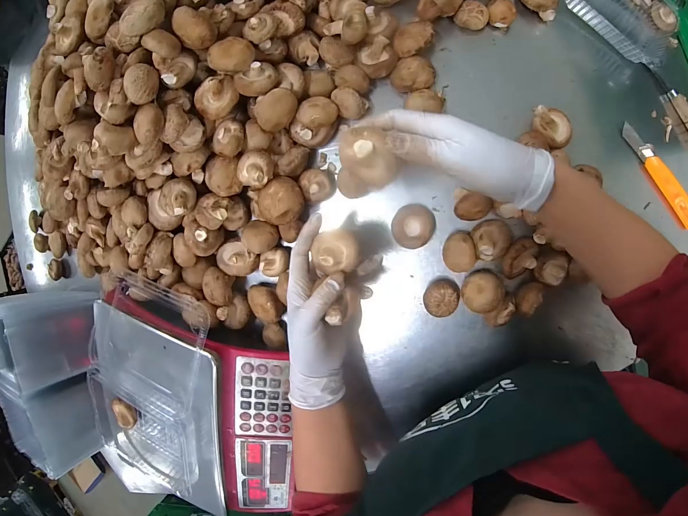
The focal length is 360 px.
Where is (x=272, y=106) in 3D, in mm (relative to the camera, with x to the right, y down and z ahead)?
(-76, -150, 330)

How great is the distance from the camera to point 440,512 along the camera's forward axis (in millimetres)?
196

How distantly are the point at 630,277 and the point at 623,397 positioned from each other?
101 millimetres

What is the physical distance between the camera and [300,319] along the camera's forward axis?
0.326 m

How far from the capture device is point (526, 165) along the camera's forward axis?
0.755 feet

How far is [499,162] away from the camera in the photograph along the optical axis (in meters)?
0.232

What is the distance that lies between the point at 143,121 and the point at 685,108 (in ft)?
2.157

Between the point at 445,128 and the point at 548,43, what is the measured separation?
0.255 metres

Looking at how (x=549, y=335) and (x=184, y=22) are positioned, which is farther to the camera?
(x=549, y=335)

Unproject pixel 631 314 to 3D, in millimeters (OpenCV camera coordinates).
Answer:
(257, 56, 239)

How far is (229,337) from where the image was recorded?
45.3 cm

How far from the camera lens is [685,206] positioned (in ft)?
0.970

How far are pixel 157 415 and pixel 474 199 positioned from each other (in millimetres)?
467

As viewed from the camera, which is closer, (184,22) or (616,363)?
(184,22)

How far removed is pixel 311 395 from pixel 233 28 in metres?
0.395

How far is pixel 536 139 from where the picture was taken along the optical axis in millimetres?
331

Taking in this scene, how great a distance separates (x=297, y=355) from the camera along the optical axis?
1.103 ft

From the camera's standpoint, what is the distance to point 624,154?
1.066 ft

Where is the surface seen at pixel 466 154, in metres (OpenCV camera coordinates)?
(0.086, -0.074, 0.234)

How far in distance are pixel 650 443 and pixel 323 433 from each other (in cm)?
29.9
